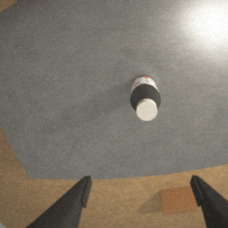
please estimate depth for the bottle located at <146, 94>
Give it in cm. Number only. 24.1
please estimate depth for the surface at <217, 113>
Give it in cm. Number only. 36.4
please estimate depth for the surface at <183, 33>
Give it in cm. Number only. 30.5
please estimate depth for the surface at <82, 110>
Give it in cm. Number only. 41.8
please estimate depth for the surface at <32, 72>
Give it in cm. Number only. 39.4
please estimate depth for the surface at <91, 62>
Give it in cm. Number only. 36.5
